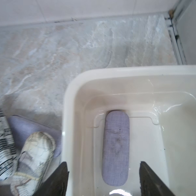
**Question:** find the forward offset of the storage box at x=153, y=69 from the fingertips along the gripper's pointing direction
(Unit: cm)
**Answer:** Still 8.9 cm.

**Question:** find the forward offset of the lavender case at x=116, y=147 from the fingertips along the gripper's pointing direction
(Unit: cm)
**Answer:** Still 12.2 cm.

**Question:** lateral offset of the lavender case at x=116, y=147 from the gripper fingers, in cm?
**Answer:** 3.1 cm to the right, roughly.

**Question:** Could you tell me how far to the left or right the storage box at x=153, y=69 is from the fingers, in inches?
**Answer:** Maybe 2.7 in to the right.

